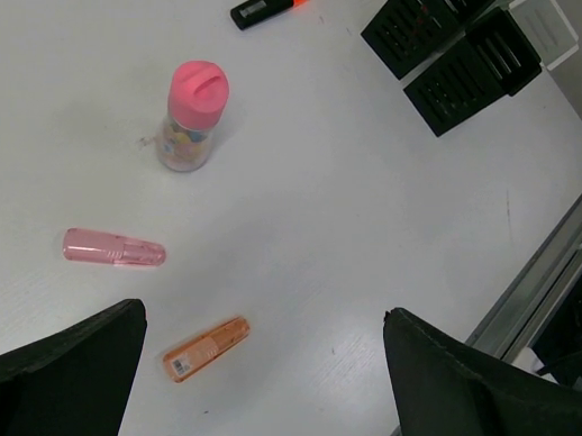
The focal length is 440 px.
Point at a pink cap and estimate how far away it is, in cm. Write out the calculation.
Position in the image: (198, 97)
Edge pixels: (191, 129), (205, 62)
Size in pixels = √((205 − 191)² + (129 − 62)²) = 68 px
Actual size ≈ 4.9 cm
Depth = focal length × actual size ÷ size in pixels = 440 × 4.9 ÷ 68 = 31.7 cm
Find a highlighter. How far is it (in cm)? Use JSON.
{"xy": [263, 10], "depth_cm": 47.8}
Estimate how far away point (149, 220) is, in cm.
41.1
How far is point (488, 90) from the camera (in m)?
0.46
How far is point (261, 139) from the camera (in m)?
0.47
